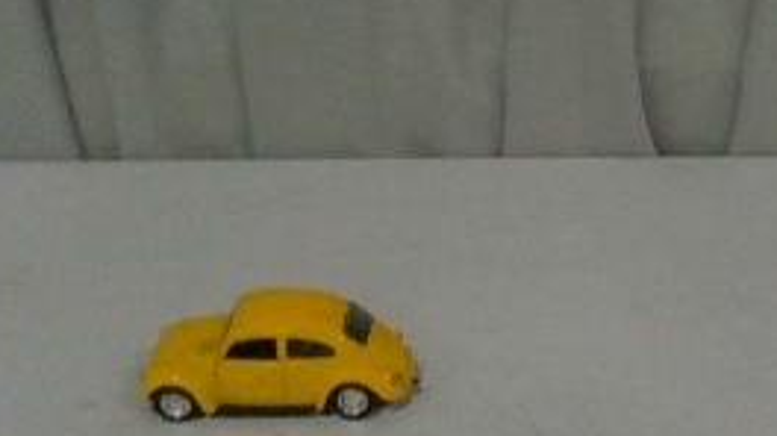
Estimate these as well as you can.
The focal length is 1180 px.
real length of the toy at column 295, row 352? 4 inches
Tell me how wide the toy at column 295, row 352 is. 2 inches
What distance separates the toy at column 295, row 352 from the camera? 19 inches
